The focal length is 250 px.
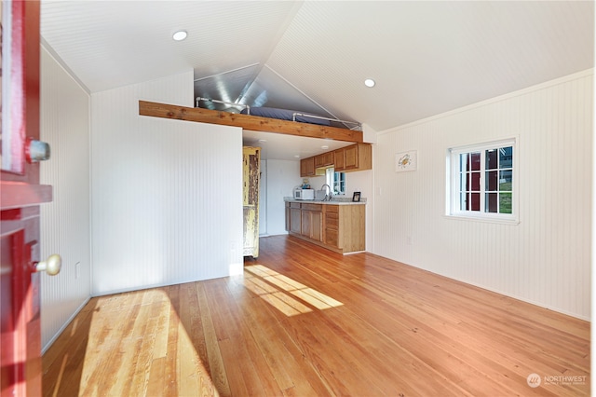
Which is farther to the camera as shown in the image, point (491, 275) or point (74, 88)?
point (491, 275)

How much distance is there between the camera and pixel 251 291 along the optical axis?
2799 millimetres

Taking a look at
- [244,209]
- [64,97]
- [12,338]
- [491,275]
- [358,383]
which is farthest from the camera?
[244,209]

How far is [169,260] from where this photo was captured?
2.99 m

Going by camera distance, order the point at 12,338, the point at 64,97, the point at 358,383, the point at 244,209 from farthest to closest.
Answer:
the point at 244,209 → the point at 64,97 → the point at 358,383 → the point at 12,338

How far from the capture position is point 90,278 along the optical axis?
262 cm

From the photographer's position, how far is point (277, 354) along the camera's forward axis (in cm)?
170

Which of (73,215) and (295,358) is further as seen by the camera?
(73,215)

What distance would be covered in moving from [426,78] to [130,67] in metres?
3.16

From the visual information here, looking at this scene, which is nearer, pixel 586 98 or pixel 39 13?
pixel 39 13

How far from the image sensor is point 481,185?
3.02 m

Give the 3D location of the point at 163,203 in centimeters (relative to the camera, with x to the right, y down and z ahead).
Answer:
(-162, 6, 297)

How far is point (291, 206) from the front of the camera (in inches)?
247

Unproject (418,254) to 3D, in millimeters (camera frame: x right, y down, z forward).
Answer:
(1768, 826, 3615)

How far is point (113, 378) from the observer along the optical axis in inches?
58.4

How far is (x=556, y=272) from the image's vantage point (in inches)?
90.3

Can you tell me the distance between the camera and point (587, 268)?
6.90 feet

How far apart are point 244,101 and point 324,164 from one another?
2.17m

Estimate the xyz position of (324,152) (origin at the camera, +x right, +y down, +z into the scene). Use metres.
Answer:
(0.59, -1.03, 5.49)

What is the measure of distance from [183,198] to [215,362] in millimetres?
2016

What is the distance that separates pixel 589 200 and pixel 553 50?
1.31 metres

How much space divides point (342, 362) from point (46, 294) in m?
2.12

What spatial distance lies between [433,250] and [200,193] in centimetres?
323
